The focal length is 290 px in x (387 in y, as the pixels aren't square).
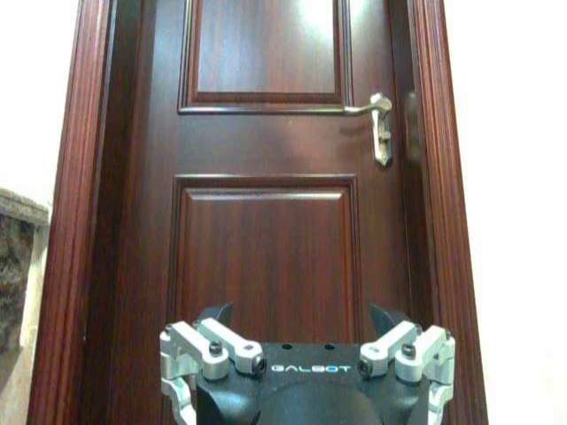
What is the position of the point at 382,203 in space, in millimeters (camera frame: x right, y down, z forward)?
(234, -24, 724)

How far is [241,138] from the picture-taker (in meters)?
0.737

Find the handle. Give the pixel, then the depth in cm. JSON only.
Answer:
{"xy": [376, 119], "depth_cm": 74.4}

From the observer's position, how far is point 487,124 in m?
0.659

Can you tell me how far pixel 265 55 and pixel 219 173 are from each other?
0.278m

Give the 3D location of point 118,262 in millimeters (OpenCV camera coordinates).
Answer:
(-396, 81, 665)

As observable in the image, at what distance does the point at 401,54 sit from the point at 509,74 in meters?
0.248

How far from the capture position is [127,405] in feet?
2.064

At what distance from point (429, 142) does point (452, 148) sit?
0.047 meters

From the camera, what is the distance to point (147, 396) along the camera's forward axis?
2.085ft

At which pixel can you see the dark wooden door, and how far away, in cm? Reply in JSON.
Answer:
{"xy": [266, 177], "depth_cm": 72.3}

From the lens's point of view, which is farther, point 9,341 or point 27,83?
point 27,83

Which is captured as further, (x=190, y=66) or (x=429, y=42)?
(x=190, y=66)

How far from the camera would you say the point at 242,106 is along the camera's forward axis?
0.752m

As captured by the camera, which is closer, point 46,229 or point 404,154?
point 46,229

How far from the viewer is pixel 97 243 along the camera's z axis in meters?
0.598

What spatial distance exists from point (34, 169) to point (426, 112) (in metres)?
0.839

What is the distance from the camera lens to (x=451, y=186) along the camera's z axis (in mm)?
608

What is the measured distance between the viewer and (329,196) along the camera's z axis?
0.723m
